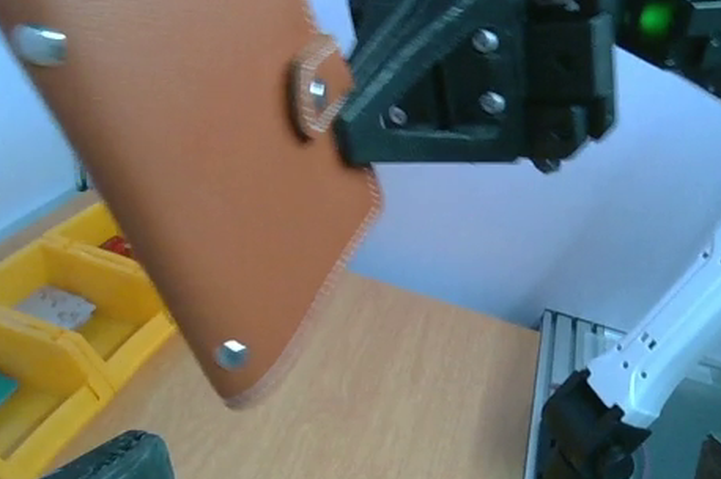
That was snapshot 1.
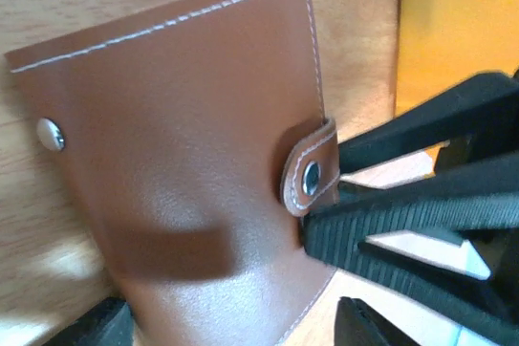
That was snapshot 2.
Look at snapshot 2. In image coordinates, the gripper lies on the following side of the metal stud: right.
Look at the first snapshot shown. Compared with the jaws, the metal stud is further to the left in the image.
